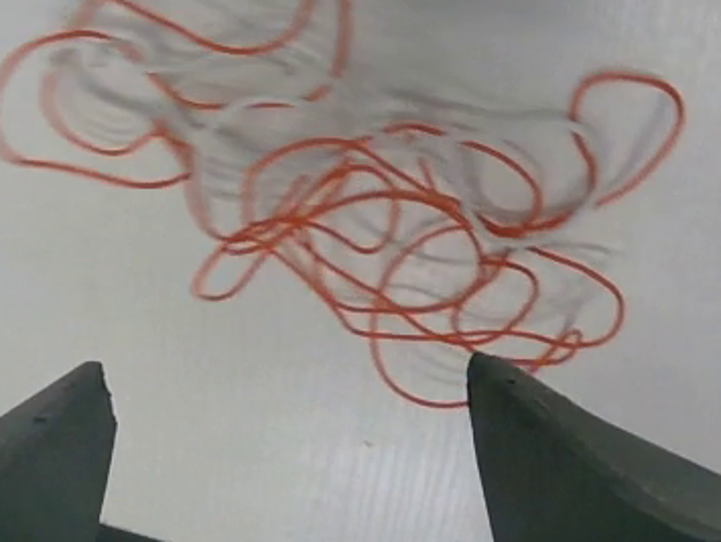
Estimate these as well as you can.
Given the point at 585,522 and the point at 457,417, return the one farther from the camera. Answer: The point at 457,417
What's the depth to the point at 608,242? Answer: 25.9 centimetres
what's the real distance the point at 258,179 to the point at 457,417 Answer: 11.3 centimetres
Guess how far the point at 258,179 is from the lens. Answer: 27.0 centimetres
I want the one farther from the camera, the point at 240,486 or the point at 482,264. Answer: The point at 240,486
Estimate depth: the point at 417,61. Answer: 24.6 centimetres
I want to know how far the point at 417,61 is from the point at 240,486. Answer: 18.8 centimetres
